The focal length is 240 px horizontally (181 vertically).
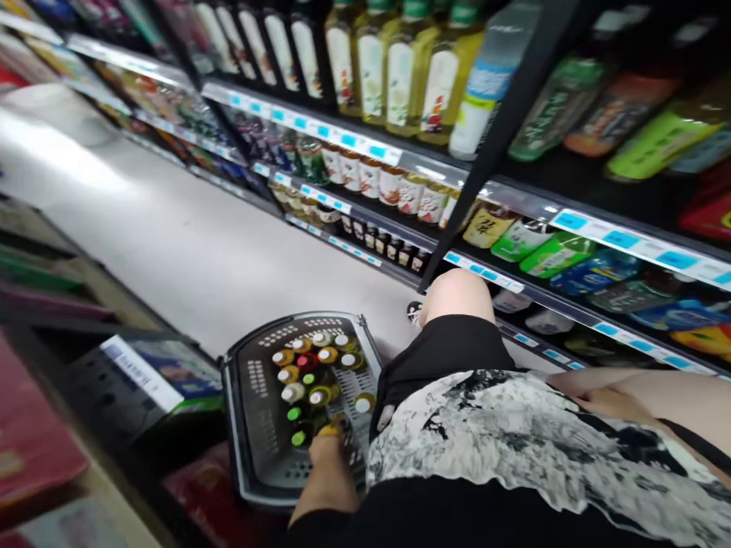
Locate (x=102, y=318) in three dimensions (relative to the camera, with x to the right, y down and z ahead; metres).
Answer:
(-0.996, 0.223, 1.029)

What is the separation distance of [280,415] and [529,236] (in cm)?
92.3

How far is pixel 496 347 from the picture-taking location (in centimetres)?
46.6

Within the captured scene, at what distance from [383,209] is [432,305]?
437 mm

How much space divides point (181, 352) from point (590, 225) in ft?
3.911

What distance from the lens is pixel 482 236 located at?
61.9 cm

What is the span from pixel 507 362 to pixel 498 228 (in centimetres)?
39.8

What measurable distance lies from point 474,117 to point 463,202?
0.577 feet

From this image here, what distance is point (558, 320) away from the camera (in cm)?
72.8

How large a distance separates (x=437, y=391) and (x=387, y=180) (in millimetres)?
655

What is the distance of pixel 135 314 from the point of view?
1.057 metres

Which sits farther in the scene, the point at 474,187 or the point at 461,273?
the point at 461,273

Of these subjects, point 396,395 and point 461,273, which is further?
point 461,273

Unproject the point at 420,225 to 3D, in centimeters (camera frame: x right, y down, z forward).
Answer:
(16.9, -19.4, 71.5)

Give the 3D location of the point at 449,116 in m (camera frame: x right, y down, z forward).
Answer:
(0.147, -0.361, 0.400)

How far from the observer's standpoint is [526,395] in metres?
0.334

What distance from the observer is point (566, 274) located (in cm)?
54.2

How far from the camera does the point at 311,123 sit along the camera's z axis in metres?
0.553

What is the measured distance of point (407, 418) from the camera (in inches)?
14.50

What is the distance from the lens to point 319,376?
77.3 cm
